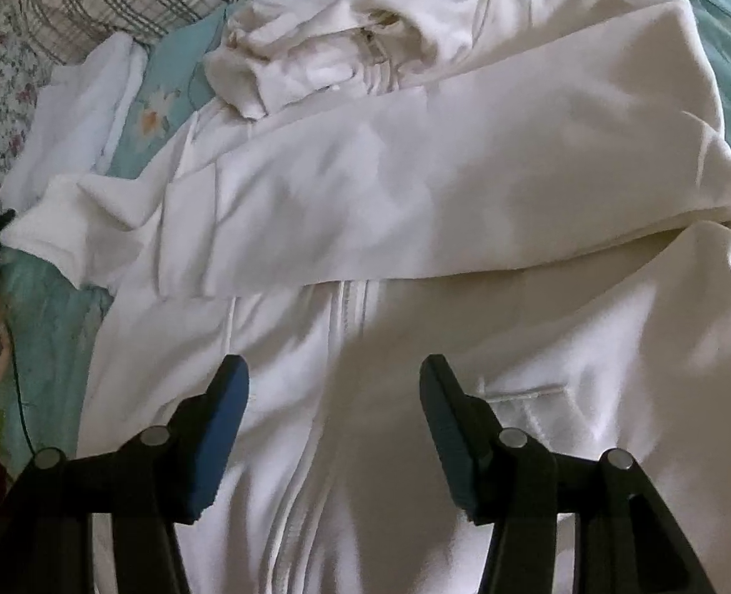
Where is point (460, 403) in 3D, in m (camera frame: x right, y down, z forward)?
(0.024, 0.027, 0.093)

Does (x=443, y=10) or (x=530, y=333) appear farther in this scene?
(x=443, y=10)

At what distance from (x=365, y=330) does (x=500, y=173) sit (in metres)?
0.117

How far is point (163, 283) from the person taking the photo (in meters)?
0.283

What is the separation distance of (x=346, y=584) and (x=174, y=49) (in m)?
0.665

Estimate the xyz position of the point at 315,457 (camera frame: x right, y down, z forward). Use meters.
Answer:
(-0.023, 0.077, 0.171)

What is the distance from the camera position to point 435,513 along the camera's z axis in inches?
5.23

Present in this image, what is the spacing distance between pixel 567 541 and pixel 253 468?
14.6 centimetres

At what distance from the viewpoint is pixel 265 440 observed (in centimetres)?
18.0

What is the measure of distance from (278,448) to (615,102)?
0.914 feet

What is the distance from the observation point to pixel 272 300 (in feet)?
0.768

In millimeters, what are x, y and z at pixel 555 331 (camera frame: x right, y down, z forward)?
(74, 15, 137)

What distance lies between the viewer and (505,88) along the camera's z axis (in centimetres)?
22.5

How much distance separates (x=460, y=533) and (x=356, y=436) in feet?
0.226

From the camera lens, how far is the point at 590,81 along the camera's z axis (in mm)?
194

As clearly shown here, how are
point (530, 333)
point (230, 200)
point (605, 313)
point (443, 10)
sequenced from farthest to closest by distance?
1. point (230, 200)
2. point (443, 10)
3. point (530, 333)
4. point (605, 313)

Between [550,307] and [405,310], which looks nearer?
[550,307]

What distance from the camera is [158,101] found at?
43.2 centimetres

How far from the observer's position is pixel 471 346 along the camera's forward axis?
16.7cm

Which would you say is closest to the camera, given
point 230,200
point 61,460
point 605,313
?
point 61,460

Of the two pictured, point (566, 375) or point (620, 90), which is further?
point (620, 90)

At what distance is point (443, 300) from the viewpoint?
0.190 m

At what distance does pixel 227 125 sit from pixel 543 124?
0.929ft
